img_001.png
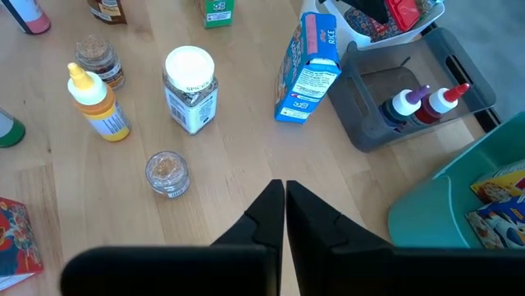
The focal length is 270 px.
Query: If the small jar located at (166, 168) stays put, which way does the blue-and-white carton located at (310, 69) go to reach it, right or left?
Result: left
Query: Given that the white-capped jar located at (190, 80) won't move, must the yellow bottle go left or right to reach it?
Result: right
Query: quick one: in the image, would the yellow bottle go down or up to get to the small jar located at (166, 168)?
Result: down
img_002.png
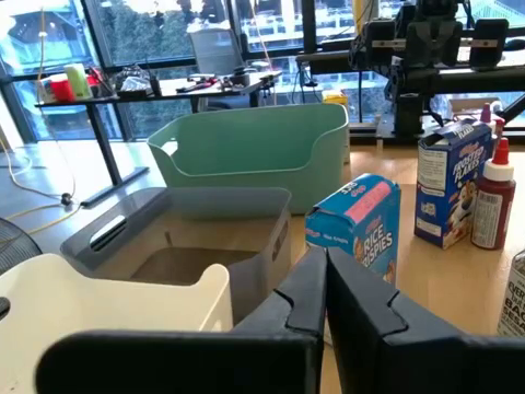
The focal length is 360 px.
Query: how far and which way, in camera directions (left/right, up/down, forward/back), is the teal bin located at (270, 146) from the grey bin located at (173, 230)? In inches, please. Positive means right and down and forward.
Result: [4.6, -5.1, 6.2]
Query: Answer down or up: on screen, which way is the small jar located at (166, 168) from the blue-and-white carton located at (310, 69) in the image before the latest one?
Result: down
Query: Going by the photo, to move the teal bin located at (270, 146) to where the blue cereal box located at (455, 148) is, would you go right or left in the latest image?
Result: right
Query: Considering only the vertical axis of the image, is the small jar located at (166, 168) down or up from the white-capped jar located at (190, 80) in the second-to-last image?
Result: down
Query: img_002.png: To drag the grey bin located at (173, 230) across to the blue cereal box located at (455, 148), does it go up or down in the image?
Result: up
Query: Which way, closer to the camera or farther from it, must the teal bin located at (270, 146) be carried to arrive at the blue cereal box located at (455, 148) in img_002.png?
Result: closer
